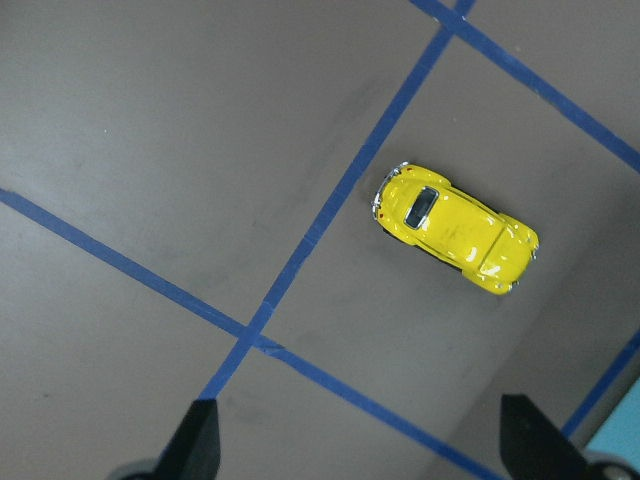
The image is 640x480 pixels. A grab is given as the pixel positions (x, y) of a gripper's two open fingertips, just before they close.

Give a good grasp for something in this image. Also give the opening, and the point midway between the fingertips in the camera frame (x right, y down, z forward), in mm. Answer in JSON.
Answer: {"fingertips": [[425, 268], [477, 182]], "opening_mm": 66, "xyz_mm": [82, -7, 304]}

